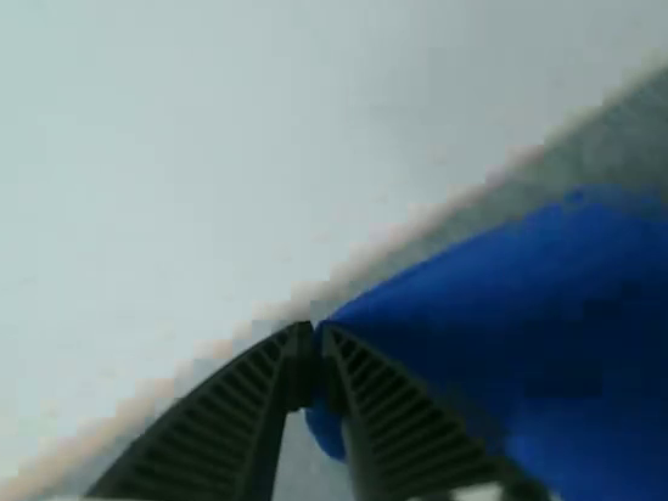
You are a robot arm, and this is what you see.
distant one of pixel (x=196, y=489), the pale wall at pixel (x=205, y=95) = the pale wall at pixel (x=205, y=95)
point-to-point distance the pale wall at pixel (x=205, y=95)–pixel (x=247, y=1) = 5.4 centimeters
pixel (x=152, y=452) depth estimate = 9.0 centimeters
range pixel (x=152, y=452) to pixel (x=196, y=489) = 1.2 centimeters
estimated 3D distance, pixel (x=469, y=37) to pixel (x=405, y=1) = 4.5 centimeters
pixel (x=405, y=1) distance from lens = 29.0 centimeters
distance from camera to pixel (x=247, y=1) = 28.3 centimeters
camera depth of pixel (x=442, y=31) = 30.5 centimeters
